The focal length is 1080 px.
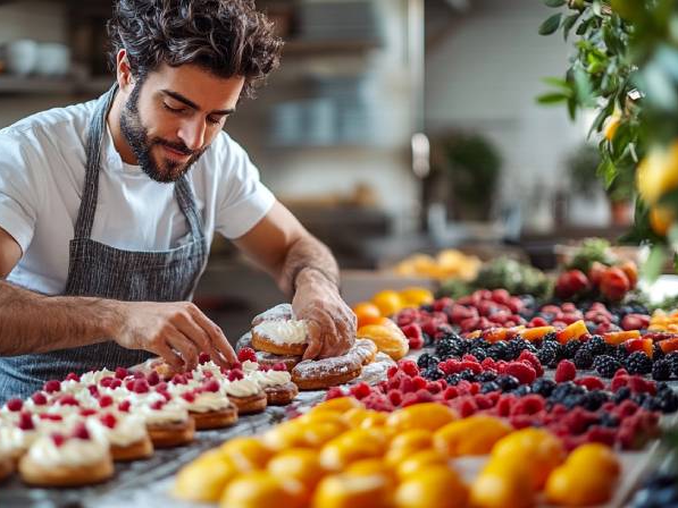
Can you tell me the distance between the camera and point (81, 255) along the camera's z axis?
10.9 ft

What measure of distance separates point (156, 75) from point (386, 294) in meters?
1.37

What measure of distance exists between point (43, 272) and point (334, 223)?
15.1ft

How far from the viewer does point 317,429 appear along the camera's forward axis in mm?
2168

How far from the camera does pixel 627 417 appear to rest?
2.30m

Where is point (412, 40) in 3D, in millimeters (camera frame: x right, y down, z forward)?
(540, -1568, 7902)

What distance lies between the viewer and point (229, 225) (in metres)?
3.89

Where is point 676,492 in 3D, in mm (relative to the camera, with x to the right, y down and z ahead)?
(547, 388, 1765)

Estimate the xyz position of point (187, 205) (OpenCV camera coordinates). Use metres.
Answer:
(-0.51, -0.16, 3.61)

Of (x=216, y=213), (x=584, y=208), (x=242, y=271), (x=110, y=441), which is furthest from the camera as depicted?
(x=584, y=208)

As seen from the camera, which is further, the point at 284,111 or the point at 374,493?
the point at 284,111

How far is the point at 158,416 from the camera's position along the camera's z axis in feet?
7.57

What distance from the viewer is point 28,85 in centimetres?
517

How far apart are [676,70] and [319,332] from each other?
1637mm

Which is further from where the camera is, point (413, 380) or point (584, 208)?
point (584, 208)

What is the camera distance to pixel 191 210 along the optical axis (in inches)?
143

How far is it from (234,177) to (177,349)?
4.24 ft

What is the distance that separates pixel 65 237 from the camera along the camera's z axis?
130 inches

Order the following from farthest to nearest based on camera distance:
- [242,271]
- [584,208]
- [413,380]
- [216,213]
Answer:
[584,208]
[242,271]
[216,213]
[413,380]

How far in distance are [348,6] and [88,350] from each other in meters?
4.75

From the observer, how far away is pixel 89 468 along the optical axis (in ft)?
6.65

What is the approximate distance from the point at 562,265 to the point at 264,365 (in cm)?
218

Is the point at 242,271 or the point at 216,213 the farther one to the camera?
the point at 242,271
